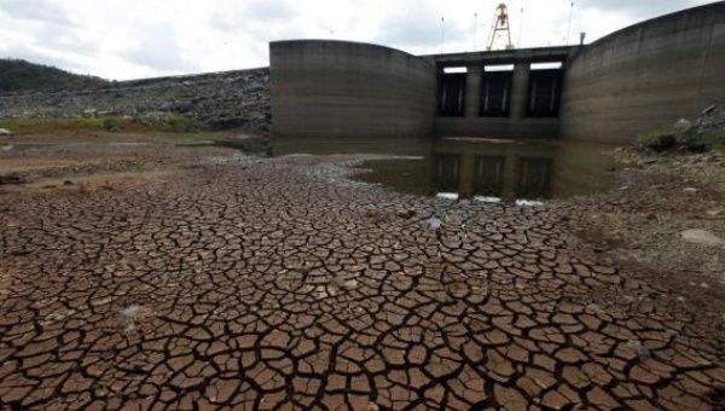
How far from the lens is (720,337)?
2594 millimetres

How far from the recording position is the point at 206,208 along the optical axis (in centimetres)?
603

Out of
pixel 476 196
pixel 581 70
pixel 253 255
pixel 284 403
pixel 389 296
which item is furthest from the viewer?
pixel 581 70

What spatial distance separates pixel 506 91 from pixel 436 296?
122 feet

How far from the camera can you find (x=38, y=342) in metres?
2.56

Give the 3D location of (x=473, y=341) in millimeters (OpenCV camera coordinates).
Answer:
(854, 1050, 2576)

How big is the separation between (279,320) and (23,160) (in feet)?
49.9

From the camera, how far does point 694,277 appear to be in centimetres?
346

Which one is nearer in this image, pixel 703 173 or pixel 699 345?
pixel 699 345

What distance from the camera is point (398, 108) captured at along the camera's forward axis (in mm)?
30609

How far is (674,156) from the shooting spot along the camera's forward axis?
11070mm

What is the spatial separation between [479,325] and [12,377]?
335cm

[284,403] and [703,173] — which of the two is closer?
[284,403]

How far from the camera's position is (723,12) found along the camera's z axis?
1709 centimetres

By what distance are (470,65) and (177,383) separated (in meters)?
36.2

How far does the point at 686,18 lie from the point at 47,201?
2850cm

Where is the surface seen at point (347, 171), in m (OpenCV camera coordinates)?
(-0.49, -1.11, 10.74)

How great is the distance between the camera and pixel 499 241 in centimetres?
457

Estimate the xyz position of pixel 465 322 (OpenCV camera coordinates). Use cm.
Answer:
(87, 98, 282)

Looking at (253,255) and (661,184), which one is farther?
(661,184)

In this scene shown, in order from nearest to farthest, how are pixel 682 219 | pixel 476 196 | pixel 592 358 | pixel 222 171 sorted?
pixel 592 358 < pixel 682 219 < pixel 476 196 < pixel 222 171

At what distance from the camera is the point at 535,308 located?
9.82ft

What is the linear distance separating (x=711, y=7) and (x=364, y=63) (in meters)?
20.9
